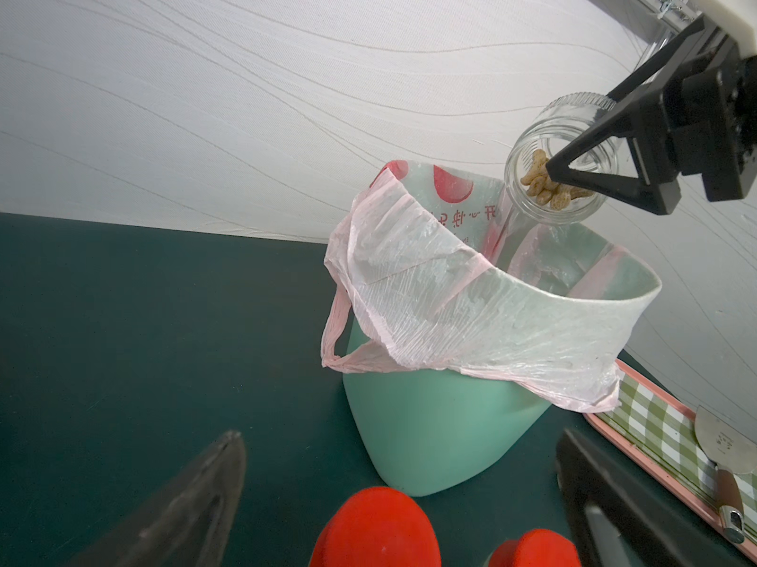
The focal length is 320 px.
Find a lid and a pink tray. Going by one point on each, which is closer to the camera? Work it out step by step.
Lid: pixel (380, 532), depth ≈ 17.3 cm
Pink tray: pixel (702, 509), depth ≈ 40.1 cm
Depths: 17.3 < 40.1
Closer: lid
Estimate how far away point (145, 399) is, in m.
0.31
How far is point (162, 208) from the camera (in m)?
0.50
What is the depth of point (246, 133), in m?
0.49
